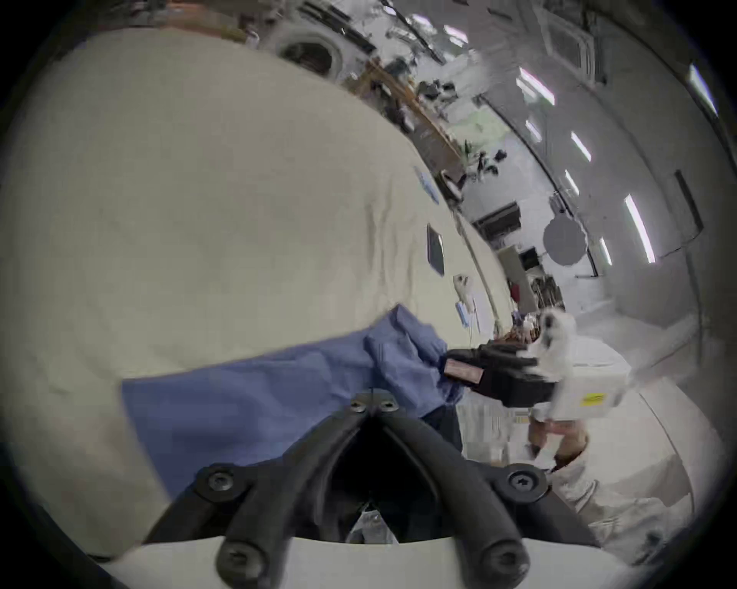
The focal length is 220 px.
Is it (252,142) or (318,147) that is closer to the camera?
(252,142)

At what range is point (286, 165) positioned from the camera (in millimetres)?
309

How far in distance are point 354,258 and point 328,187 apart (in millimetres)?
149

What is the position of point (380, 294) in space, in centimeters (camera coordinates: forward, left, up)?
(37.5, -1.9, 0.1)

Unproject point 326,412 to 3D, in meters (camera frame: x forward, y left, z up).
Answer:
(0.223, 0.049, -0.133)

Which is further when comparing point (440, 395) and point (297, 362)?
point (440, 395)

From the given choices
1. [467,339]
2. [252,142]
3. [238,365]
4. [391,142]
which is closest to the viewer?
[238,365]

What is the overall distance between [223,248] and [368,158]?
511 mm

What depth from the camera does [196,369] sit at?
0.145m

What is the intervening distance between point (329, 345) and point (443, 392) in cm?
21.7

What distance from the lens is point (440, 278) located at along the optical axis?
1.962 ft

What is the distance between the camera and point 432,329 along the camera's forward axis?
0.374 meters

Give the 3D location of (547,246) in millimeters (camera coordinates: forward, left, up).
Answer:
(2959, -3146, 858)

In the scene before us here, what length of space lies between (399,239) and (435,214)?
1.341ft

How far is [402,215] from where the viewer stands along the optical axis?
21.85 inches

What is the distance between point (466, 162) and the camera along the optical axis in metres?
3.532

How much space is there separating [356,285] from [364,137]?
577 mm

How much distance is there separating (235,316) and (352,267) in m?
0.200

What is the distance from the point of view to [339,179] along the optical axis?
40.7 cm

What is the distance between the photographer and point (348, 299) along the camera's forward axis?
0.318 meters

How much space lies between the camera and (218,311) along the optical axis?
181 millimetres

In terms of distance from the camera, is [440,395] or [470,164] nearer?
[440,395]

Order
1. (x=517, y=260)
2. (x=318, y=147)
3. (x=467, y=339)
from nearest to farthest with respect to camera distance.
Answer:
(x=318, y=147) < (x=467, y=339) < (x=517, y=260)
